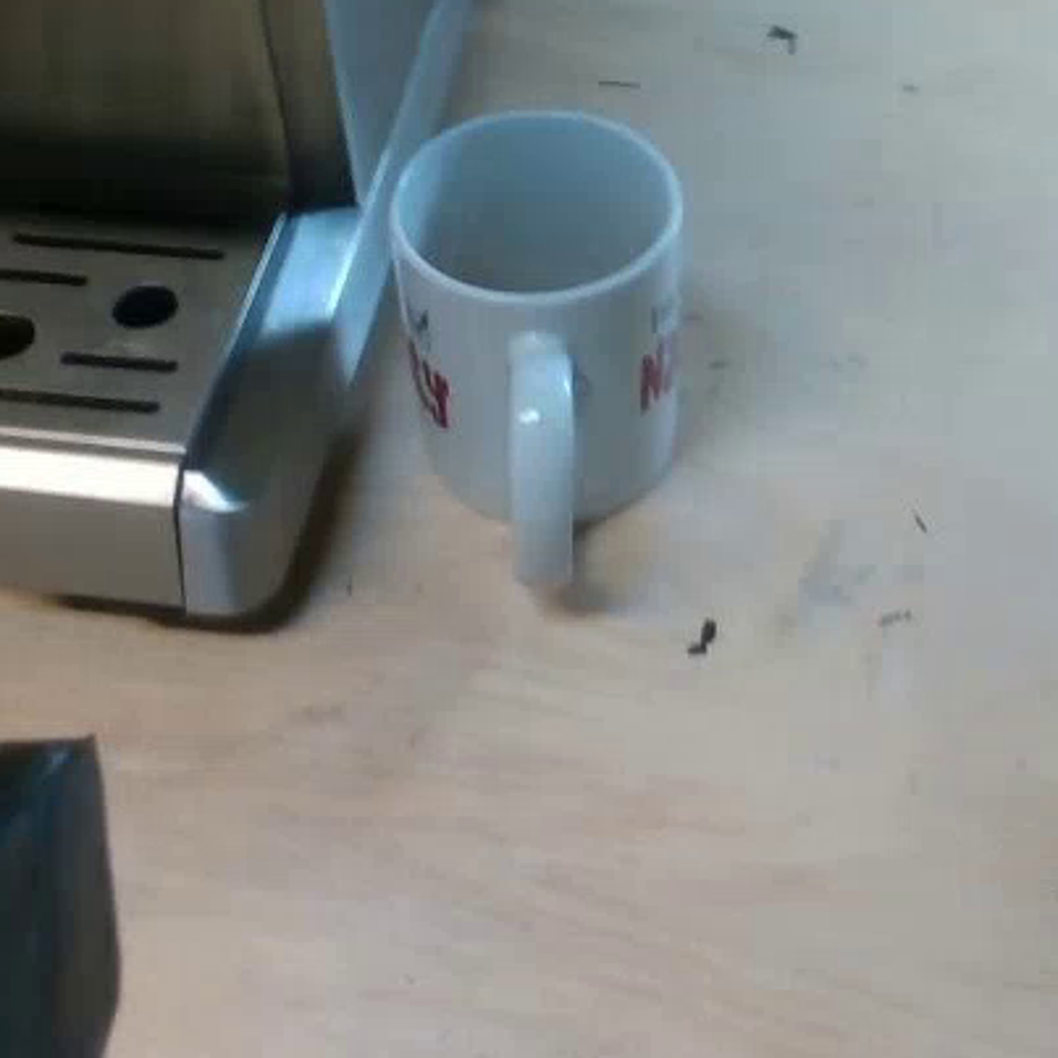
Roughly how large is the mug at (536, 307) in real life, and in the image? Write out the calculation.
Actual size ≈ 13.9 cm
Opposite edges: (536, 111), (536, 584)
Size in pixels = 584 - 111 = 473 px
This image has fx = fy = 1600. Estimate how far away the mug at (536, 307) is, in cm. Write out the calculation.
Depth = focal length · actual size / size in pixels = 1600 · 13.9 / 473 = 47.0 cm
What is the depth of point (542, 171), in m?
0.476
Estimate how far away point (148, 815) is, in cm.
42.6
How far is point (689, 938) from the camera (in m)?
0.401
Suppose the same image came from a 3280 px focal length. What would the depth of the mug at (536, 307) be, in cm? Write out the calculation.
Depth = focal length · actual size / size in pixels = 3280 · 13.9 / 473 = 96.4 cm
